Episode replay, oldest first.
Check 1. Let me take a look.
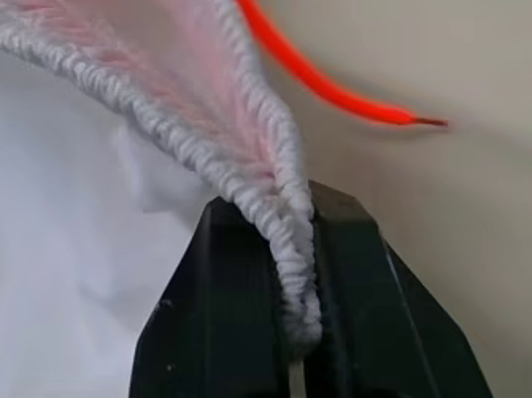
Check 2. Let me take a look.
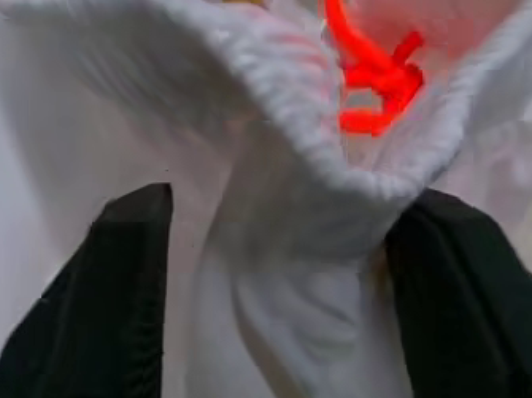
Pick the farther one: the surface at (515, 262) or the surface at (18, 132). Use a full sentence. Between the surface at (515, 262) and the surface at (18, 132), the object deeper in the scene is the surface at (18, 132).
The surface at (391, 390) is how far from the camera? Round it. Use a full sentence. The camera is separated from the surface at (391, 390) by 9 cm.
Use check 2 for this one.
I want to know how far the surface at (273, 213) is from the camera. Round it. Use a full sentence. The surface at (273, 213) appears at a camera distance of 8 cm.
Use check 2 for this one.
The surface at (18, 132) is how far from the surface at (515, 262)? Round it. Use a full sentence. The direct distance between the surface at (515, 262) and the surface at (18, 132) works out to 16 cm.
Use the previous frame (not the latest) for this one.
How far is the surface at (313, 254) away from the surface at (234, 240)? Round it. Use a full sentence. The distance of the surface at (313, 254) from the surface at (234, 240) is about 1 cm.
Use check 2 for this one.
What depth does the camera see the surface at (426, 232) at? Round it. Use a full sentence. From the look of it, the surface at (426, 232) is 8 cm from the camera.
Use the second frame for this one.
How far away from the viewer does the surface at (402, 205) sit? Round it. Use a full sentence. From the look of it, the surface at (402, 205) is 8 cm from the camera.
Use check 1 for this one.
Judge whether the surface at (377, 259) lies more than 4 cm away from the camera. Yes.
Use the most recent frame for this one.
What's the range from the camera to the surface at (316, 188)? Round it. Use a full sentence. The range from the camera to the surface at (316, 188) is 7 cm.
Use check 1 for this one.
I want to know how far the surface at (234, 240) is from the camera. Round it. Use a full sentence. Seen from the camera, the surface at (234, 240) lies at a depth of 7 cm.
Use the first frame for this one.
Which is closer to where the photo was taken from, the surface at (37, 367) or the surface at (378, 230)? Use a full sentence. From the camera's viewpoint, the closer of the surface at (37, 367) and the surface at (378, 230) is the surface at (378, 230).
